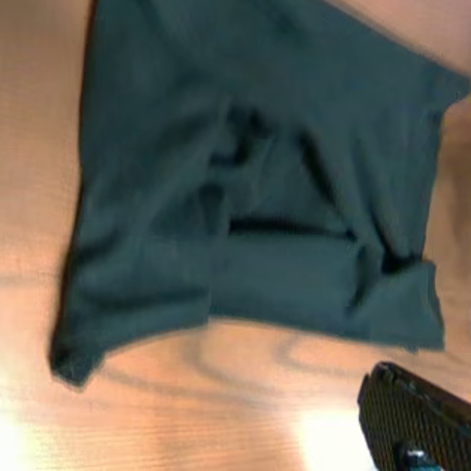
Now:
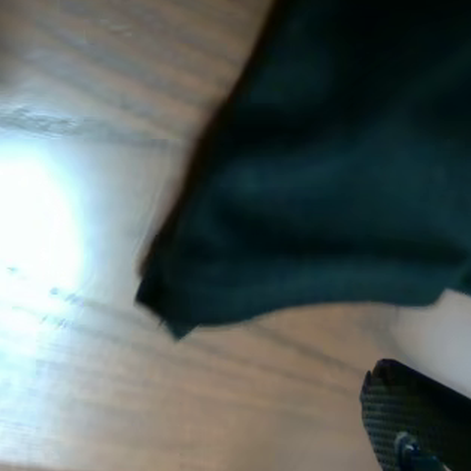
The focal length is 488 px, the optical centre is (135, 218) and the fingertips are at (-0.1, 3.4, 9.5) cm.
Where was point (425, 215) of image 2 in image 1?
[179, 276]
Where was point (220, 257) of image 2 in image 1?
[90, 318]
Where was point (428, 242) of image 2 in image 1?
[188, 291]
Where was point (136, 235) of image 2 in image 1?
[41, 335]
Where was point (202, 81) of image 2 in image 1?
[56, 238]
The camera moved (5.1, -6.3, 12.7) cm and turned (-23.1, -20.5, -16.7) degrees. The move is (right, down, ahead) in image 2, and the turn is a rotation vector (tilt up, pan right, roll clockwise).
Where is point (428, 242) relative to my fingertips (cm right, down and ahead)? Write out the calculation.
Match in image 1: (188, 291)
Lens distortion: small
With the camera's turn undone = (188, 291) rotated by (23.1, 20.5, 16.7) degrees = (386, 131)
Shift in y = 131 - 242 = -111 px
Pixels from centre = 131 - 218 = -87 px
Depth = (focal length * move down - pixels from centre * move ahead) / shift = (488 * (-6.3) - (-87) * 12.7) / (-111) = (-3074.4 - (-1104.9)) / (-111) = -1969.5 / (-111) = 17.7 cm
Right of the camera ~ 10.8 cm
Down from the camera ~ 0.9 cm
From the fingertips = (right, down, depth) - fingertips = (10.8, 0.9, 17.7) - (-0.1, 3.4, 9.5) = (10.9, -2.5, 8.2) cm
Between the fingers? no
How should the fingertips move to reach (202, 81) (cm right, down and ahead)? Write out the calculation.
Match in image 1: (56, 238)
Lens distortion: small
With the camera's turn undone = (56, 238) rotated by (23.1, 20.5, 16.7) degrees = (262, 34)
Shift in x = 262 - 202 = 60 px
Pixels from centre = 262 - 135 = 127 px
Depth = (focal length * move right - pixels from centre * move ahead) / shift = (488 * 5.1 - 127 * 12.7) / 60 = (2488.8 - 1612.9) / 60 = 875.9 / 60 = 14.6 cm
Right of the camera = (x - centre x) * depth / focal length = (202 - 135) * 14.6 / 488 = 2.0 cm
Down from the camera = (y - centre y) * depth / focal length = (81 - 218) * 14.6 / 488 = -4.1 cm
From the fingertips = (right, down, depth) - fingertips = (2.0, -4.1, 14.6) - (-0.1, 3.4, 9.5) = (2.1, -7.5, 5.1) cm
Between the fingers? no
